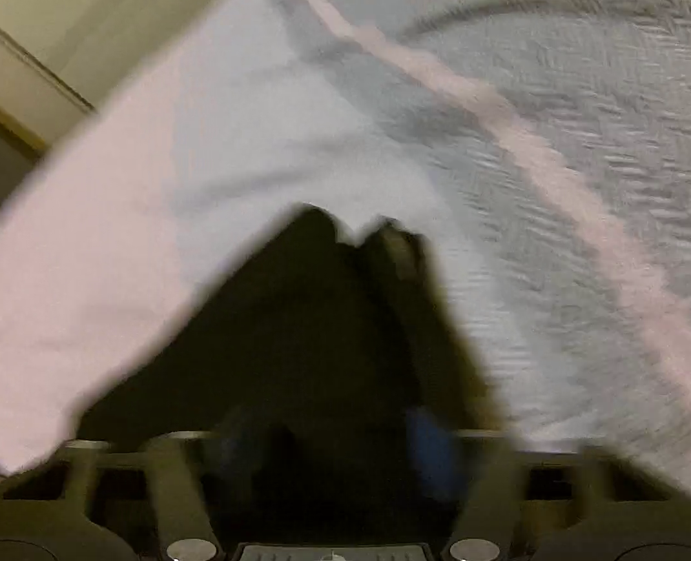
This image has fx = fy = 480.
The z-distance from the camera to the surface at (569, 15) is 26.9 centimeters.
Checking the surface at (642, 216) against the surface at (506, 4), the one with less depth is the surface at (642, 216).
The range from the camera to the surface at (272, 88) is 46.4 centimeters.
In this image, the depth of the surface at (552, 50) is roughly 26.4 centimeters.
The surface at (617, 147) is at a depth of 20.9 centimeters.
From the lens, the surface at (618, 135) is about 21.1 centimeters away.
